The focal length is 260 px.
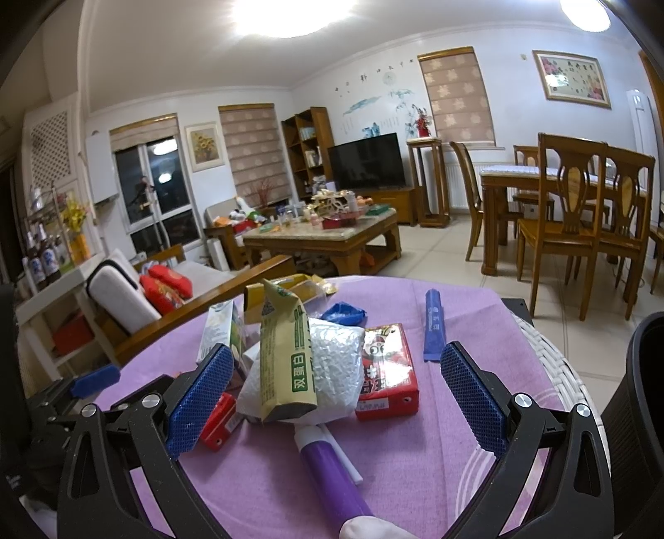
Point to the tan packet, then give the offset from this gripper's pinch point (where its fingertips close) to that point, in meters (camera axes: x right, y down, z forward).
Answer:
(286, 353), offset (-0.034, 0.016, 0.041)

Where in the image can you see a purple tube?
[328,469]

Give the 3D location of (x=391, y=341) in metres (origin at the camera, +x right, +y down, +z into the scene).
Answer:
(0.049, 0.055, 0.213)

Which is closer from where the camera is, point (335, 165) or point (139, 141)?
point (139, 141)

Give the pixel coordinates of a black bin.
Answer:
(643, 398)

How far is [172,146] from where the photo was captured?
2.65 metres

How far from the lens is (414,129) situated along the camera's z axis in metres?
2.95

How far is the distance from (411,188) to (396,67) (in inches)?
71.95

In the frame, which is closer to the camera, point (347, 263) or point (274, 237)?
point (347, 263)

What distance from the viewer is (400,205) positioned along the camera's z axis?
306.9 centimetres

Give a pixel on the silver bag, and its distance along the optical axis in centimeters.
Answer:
(332, 361), 16.8 centimeters

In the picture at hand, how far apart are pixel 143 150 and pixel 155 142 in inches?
8.07

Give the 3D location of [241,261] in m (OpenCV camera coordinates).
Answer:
(-1.081, -0.193, 2.852)

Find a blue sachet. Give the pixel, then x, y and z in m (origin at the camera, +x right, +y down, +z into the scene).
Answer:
[434, 328], at (0.102, 0.052, 0.245)

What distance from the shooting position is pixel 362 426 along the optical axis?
17.4 cm

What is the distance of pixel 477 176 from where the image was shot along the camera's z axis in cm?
263.3

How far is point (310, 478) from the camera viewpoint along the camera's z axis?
13.1 cm

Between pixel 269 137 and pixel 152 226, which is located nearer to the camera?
pixel 152 226

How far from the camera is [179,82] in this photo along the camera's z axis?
7.261 ft

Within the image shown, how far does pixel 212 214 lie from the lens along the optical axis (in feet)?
10.49

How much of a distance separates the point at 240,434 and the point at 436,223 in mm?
3105

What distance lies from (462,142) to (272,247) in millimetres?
2653
